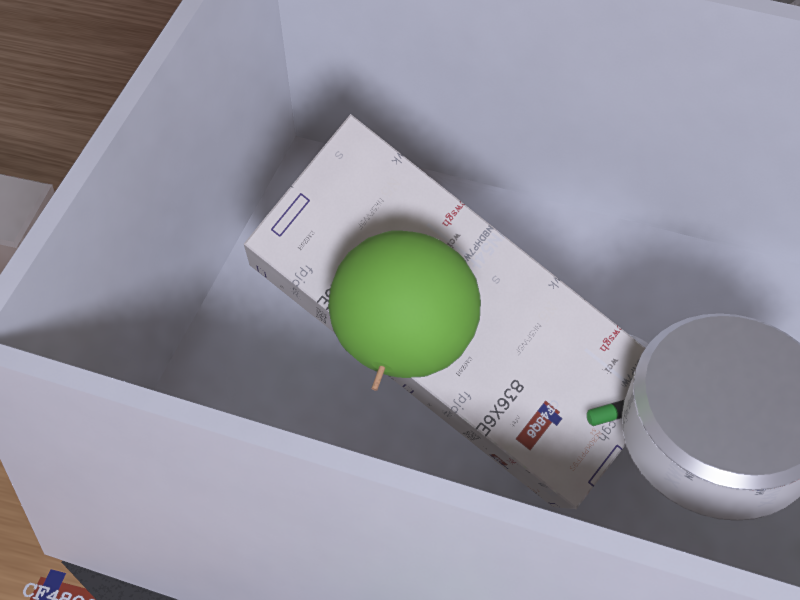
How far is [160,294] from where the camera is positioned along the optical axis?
77.3 cm

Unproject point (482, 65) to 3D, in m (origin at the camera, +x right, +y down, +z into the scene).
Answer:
(0.043, -0.122, 0.802)

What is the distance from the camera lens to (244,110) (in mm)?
815

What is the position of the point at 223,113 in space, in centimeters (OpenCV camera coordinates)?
(-9.0, -9.5, 78.9)

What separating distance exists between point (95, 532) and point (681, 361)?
274mm

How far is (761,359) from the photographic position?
645 mm

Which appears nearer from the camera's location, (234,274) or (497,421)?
(497,421)

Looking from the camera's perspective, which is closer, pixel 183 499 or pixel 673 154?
pixel 183 499

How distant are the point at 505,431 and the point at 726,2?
0.739ft

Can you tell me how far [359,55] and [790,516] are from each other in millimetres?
327

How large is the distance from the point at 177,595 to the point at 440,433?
15.2 centimetres

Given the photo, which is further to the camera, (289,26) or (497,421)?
(289,26)

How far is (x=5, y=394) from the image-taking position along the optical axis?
24.53 inches

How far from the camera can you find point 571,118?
80.8 cm

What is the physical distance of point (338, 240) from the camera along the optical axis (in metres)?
0.679

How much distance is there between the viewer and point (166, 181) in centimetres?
74.3

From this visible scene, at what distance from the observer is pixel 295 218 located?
67.9 cm

